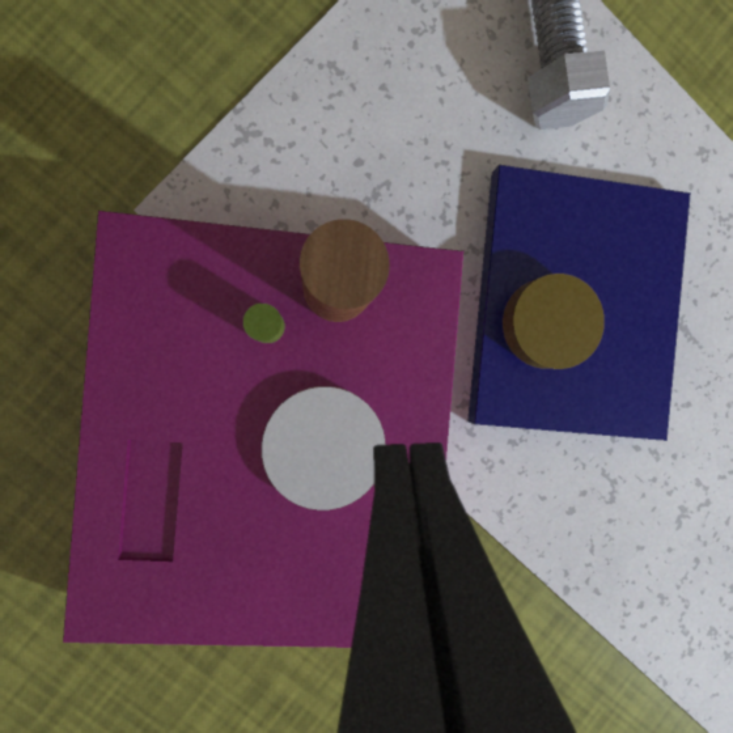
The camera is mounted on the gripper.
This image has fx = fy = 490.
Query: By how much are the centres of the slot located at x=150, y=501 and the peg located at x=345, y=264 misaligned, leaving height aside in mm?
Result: 111
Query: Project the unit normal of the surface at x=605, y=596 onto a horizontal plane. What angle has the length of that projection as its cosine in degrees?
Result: 90
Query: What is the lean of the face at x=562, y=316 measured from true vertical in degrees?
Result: 90
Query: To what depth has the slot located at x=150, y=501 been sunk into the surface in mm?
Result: 3
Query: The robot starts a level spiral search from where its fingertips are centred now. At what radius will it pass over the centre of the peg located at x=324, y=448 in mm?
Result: 19
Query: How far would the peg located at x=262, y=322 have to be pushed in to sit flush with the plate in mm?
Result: 18
